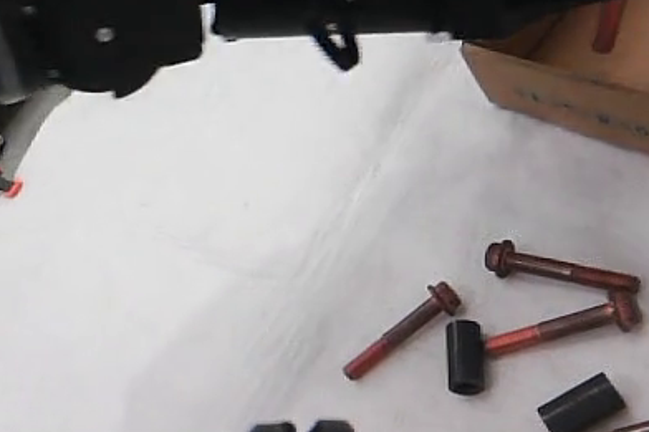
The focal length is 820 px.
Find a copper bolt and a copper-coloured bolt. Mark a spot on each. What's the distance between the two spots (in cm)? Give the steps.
Copper bolt: at (442, 302), depth ~ 41.6 cm
Copper-coloured bolt: at (505, 260), depth ~ 41.1 cm
Gap in the image plane ~ 3.7 cm
Depth gap = 41.6 - 41.1 = 0.5 cm
Straight-line distance = sqrt(gap in the image plane**2 + depth gap**2) = sqrt(3.7**2 + 0.5**2) = 3.7 cm
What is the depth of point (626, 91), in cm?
37.1
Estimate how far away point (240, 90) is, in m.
0.631
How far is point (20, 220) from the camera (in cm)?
71.5
